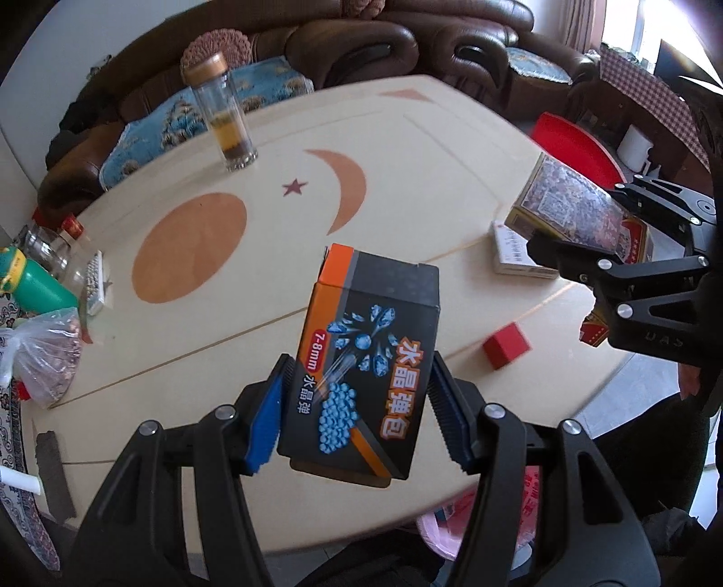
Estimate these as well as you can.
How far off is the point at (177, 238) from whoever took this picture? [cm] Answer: Roughly 33.7 cm.
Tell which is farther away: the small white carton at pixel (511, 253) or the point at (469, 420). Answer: That would be the small white carton at pixel (511, 253).
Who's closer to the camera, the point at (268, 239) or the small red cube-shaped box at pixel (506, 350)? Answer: The closer one is the small red cube-shaped box at pixel (506, 350).
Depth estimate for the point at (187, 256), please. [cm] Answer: The depth is 31.7 cm.
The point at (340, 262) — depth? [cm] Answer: Around 11.3 cm.
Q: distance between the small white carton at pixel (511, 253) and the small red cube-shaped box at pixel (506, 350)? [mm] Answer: roughly 111 mm
